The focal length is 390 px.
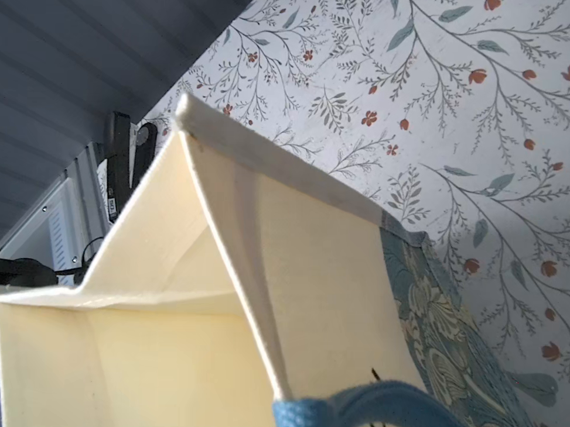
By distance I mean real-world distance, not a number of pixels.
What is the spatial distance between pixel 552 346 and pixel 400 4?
0.347 meters

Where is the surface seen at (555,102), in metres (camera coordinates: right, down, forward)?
(0.222, -0.085, 0.311)

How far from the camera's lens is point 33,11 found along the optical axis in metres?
0.538

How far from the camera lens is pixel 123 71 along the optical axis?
63.8cm

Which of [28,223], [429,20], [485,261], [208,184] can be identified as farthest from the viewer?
[28,223]

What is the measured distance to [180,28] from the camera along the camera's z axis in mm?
623

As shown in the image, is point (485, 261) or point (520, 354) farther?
point (485, 261)

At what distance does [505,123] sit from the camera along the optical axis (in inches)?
12.88

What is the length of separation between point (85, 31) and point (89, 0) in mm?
42

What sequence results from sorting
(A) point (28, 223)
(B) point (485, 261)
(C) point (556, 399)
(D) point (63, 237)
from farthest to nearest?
(A) point (28, 223)
(D) point (63, 237)
(B) point (485, 261)
(C) point (556, 399)

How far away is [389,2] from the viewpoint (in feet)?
1.437

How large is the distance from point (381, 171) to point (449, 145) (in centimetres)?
6.5

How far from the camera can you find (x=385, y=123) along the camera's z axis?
0.394m

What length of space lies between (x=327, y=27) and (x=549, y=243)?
335 mm

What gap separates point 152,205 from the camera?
0.428ft

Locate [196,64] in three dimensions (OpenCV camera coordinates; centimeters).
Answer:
(-12.9, -20.6, 60.5)

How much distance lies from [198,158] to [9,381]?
0.493 feet

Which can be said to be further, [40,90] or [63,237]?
[63,237]

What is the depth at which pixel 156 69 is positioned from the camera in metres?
0.653

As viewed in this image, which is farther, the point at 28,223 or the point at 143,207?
the point at 28,223

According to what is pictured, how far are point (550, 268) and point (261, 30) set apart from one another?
443 millimetres

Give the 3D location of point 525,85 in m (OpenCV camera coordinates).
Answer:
(0.207, -0.102, 0.327)

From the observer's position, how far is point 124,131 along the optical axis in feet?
1.848
